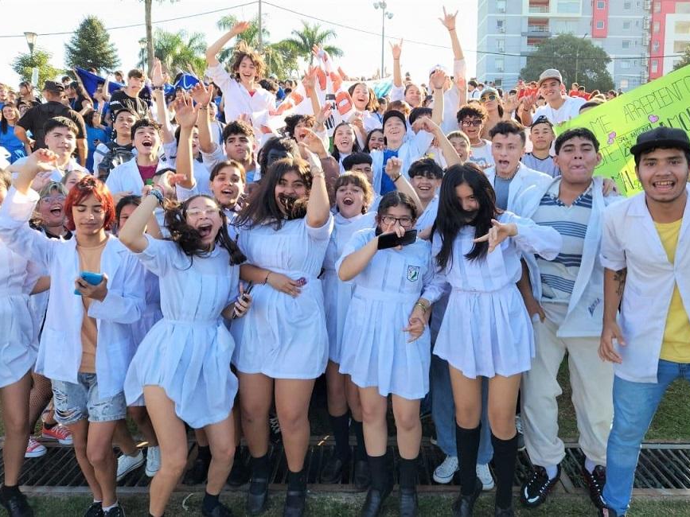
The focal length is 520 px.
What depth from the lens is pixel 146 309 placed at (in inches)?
138

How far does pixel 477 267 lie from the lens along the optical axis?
3095mm

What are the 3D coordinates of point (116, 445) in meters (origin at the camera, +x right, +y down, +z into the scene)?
(-1.81, 1.49, 4.25)

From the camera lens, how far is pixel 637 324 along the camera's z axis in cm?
284

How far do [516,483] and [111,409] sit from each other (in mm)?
2713

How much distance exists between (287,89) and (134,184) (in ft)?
29.2

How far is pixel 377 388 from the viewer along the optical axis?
3.25m

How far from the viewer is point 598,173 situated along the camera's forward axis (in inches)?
172

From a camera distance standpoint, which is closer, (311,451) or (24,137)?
(311,451)

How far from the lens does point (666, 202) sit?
8.79ft

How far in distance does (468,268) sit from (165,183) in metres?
1.90

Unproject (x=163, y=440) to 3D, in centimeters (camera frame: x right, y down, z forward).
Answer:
(-104, 104, 305)

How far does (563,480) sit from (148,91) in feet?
29.6

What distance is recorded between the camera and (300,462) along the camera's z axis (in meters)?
3.39

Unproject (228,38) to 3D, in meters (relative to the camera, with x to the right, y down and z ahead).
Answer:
(-1.29, -2.44, 5.87)

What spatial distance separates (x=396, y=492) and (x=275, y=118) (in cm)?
460

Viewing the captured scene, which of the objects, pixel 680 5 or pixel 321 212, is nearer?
pixel 321 212

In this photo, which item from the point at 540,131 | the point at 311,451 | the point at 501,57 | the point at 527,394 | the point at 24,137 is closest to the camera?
the point at 527,394

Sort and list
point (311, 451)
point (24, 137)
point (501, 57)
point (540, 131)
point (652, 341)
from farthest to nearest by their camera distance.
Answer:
point (501, 57) > point (24, 137) > point (540, 131) > point (311, 451) > point (652, 341)

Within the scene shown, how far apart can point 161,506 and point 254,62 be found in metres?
4.93

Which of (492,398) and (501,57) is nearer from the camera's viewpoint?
(492,398)

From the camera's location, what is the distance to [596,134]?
4.37 meters

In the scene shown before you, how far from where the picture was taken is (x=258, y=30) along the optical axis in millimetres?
32547
